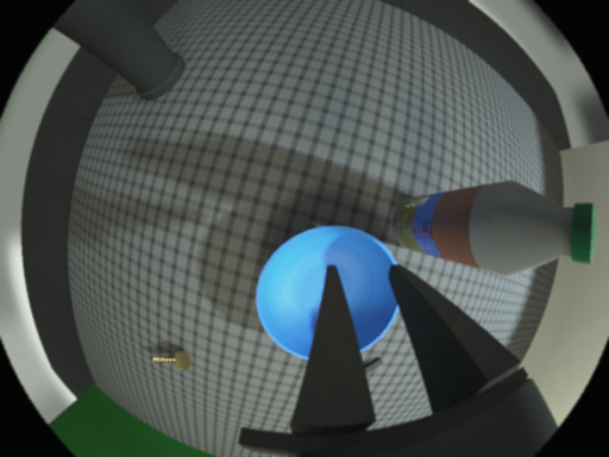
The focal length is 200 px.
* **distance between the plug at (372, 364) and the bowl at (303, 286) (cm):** 15
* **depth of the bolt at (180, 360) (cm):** 19
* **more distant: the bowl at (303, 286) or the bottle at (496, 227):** bowl
